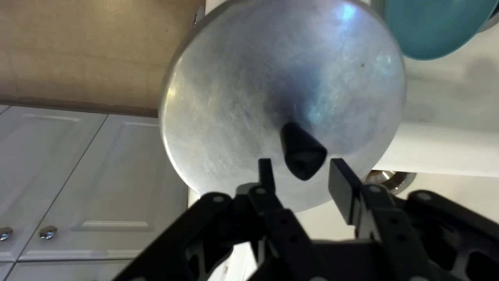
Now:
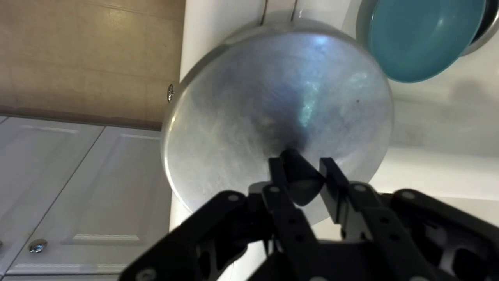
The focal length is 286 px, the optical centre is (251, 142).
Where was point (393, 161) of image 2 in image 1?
[412, 139]
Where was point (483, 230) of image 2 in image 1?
on the gripper
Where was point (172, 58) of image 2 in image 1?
[173, 44]
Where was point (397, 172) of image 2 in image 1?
[417, 150]
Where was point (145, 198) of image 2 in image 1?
[152, 185]
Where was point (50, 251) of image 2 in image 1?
[60, 238]
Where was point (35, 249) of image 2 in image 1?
[45, 235]
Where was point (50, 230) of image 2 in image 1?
[59, 217]
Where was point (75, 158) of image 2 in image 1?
[80, 146]
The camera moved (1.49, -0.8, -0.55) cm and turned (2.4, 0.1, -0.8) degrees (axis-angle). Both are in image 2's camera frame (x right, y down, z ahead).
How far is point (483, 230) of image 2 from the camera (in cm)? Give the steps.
Same point in image 1: it moves with the camera, so can't triangulate
Depth ≈ 9.8 cm
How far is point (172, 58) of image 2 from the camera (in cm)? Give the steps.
Same point in image 1: (173, 44)
Lens distortion: small
Corrected for the turn = (173, 44) rotated by (-2.4, -0.1, 0.8) degrees = (175, 56)
Shift in x = 175 - 172 = 3 px, too small to triangulate
Depth ≈ 110.5 cm
